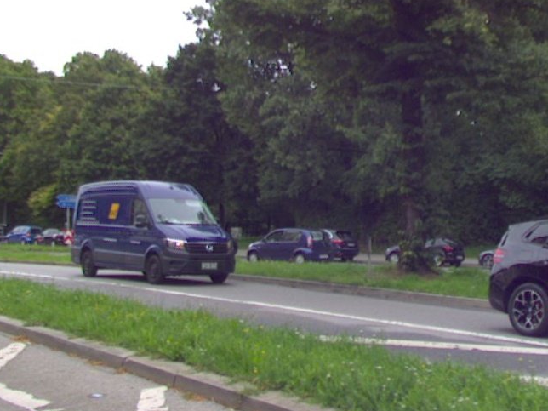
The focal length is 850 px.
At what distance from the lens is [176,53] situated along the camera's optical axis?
209 feet

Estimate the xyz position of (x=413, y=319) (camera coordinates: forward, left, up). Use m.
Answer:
(13.08, -2.19, -1.72)

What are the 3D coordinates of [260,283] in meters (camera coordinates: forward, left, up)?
(21.40, 0.30, -1.91)

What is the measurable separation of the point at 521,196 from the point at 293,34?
1169 inches

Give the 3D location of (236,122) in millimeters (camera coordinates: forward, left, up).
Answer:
(57811, 2407, 5464)

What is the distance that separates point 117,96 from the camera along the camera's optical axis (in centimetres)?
7344

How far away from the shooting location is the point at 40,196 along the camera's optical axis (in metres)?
76.6

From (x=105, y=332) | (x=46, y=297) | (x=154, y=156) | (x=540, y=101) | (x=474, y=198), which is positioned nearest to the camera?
(x=105, y=332)

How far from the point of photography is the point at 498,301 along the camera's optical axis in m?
11.6

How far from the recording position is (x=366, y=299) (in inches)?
681

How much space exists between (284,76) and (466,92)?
39.0 metres

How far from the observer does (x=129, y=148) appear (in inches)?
2768

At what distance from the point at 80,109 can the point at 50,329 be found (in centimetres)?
7094

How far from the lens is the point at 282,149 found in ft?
169

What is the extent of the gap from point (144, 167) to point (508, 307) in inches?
2101

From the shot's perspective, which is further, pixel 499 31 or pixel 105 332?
pixel 499 31

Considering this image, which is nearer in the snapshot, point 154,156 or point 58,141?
point 154,156

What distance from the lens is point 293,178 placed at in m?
55.0

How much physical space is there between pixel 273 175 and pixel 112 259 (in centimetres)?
3477

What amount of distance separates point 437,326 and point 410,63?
31.3 ft

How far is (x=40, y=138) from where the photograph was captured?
79613mm

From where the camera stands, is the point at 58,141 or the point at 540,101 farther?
the point at 58,141

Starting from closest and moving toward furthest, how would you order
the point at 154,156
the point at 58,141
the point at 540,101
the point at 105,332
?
1. the point at 105,332
2. the point at 540,101
3. the point at 154,156
4. the point at 58,141
